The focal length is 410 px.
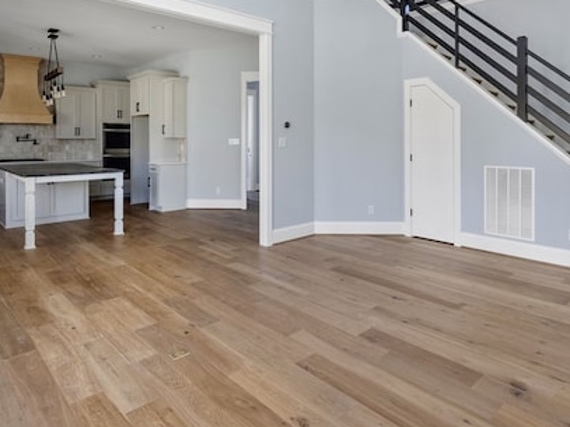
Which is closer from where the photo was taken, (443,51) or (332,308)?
(332,308)

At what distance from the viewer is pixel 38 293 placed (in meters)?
3.34

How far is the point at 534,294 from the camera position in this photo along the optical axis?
326 cm

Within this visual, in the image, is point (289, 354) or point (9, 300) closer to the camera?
point (289, 354)

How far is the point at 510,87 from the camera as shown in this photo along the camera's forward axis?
507 cm

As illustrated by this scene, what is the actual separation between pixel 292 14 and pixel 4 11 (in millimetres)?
3646

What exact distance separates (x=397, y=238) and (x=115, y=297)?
3325 millimetres

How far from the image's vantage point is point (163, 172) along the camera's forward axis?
7.36 metres

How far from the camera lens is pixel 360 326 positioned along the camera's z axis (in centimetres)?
271

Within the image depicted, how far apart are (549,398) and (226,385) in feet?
4.95

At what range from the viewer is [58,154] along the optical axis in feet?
28.3

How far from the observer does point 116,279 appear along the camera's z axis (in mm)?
3680

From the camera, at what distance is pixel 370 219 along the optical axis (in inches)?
212

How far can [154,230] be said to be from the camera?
19.1 ft

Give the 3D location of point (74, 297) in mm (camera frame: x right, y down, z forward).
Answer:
(-1629, 645, 3251)

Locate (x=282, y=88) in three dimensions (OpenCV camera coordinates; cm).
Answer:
(-3, -151, 491)

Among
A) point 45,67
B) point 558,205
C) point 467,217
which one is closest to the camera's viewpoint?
point 558,205

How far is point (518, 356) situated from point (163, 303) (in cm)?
235

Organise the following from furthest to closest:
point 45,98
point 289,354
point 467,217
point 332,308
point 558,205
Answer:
point 45,98, point 467,217, point 558,205, point 332,308, point 289,354

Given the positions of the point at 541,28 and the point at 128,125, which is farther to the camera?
the point at 128,125

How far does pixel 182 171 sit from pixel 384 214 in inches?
158

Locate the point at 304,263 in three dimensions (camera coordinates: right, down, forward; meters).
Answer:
(0.20, 0.50, 4.16)

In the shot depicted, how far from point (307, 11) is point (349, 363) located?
441cm
